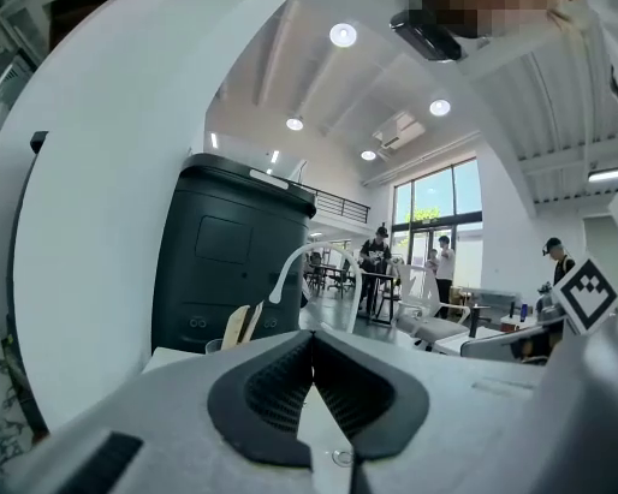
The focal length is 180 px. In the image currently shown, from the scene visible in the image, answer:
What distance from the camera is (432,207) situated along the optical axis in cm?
484.9

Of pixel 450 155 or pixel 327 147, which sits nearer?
pixel 450 155

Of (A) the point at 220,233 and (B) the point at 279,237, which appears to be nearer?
(A) the point at 220,233

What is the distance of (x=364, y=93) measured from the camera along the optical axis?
3756 millimetres

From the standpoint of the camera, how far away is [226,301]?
0.515m

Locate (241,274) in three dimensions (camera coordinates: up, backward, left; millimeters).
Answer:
(-86, -541, 210)

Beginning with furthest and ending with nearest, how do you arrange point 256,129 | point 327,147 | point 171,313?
point 327,147 > point 256,129 > point 171,313

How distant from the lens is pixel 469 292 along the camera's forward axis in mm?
3363

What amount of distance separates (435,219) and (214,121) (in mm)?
7207

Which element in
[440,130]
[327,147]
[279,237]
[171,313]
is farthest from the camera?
[327,147]

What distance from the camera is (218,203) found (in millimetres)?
501

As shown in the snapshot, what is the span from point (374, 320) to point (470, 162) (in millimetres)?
5013

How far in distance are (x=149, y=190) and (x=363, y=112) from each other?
5.897m

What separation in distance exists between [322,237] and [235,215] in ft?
19.328

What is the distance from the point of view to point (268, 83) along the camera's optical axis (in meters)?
3.907

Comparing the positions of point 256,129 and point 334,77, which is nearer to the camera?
point 334,77

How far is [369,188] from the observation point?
22.213ft

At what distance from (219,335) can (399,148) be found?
22.106ft

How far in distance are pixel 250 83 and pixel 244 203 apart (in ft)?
19.302

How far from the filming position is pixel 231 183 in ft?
1.688

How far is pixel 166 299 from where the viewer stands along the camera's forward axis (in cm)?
42.6

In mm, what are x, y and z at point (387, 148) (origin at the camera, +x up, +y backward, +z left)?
(2997, -4854, -2387)

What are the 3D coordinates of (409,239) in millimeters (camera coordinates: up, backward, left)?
(224, -5398, -3221)
